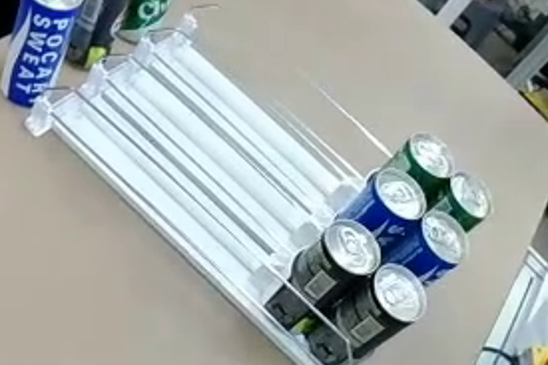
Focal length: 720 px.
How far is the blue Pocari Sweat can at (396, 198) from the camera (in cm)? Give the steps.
True size ~ 5.8 cm
Edge pixels: (370, 230), (413, 180)
Size in pixels = sqrt((413 - 370)**2 + (230 - 180)**2) = 66 px
Depth = focal length * true size / size in pixels = 720 * 5.8 / 66 = 63.3 cm
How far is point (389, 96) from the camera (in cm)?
89.8
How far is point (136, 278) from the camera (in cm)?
63.1
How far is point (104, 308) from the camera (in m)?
0.606
